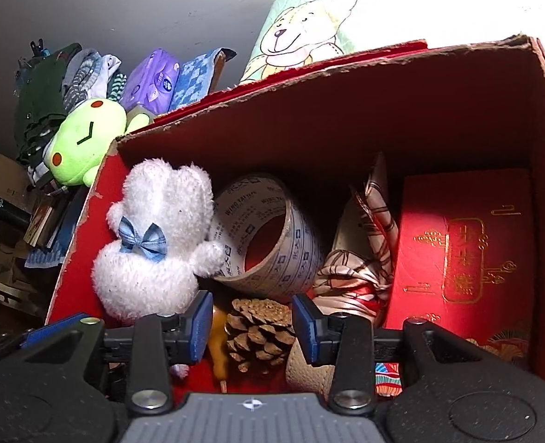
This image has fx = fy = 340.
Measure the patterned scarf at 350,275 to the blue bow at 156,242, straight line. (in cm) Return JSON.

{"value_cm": 12.5}

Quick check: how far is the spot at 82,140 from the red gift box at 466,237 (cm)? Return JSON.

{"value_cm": 44.8}

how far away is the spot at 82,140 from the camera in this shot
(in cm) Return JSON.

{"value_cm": 40.7}

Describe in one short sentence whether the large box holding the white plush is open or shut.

The large box is open at the top.

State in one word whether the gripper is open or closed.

Open

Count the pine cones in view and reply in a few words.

One pine cone

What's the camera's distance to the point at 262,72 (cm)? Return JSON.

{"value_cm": 42.4}

